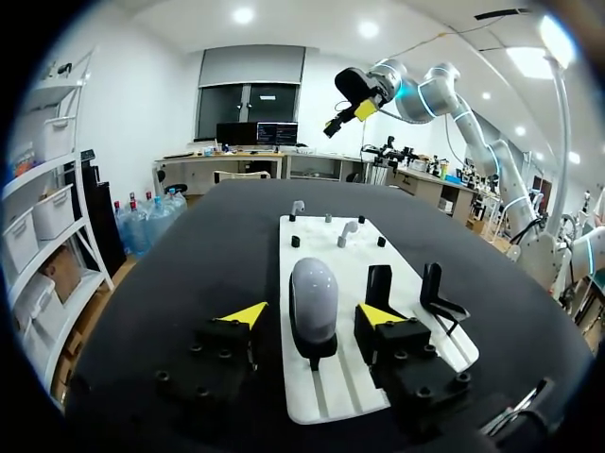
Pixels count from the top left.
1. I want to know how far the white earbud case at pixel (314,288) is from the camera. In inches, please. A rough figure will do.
4
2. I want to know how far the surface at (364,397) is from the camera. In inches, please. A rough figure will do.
3
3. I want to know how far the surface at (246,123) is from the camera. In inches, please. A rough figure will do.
88
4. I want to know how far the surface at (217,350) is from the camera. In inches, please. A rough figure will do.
3
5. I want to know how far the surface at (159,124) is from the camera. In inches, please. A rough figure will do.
66
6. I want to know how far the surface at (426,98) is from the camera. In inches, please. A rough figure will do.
14
